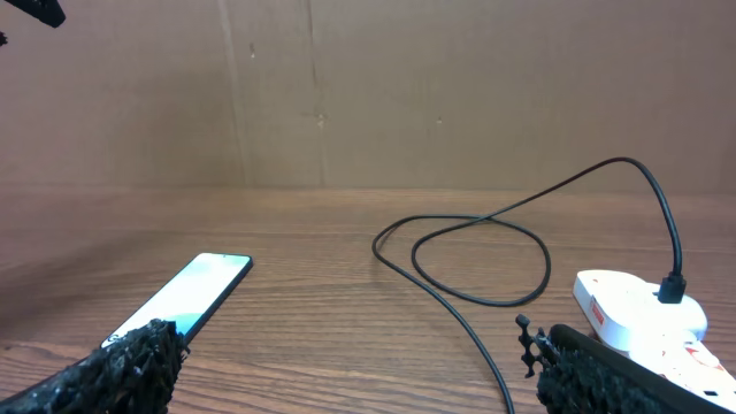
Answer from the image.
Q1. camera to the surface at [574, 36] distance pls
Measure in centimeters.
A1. Its depth is about 50.2 cm.

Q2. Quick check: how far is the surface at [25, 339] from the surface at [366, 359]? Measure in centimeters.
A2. They're about 32.7 cm apart.

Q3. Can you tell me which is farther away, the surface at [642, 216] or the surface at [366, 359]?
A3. The surface at [642, 216], I'd say.

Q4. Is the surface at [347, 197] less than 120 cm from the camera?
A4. yes

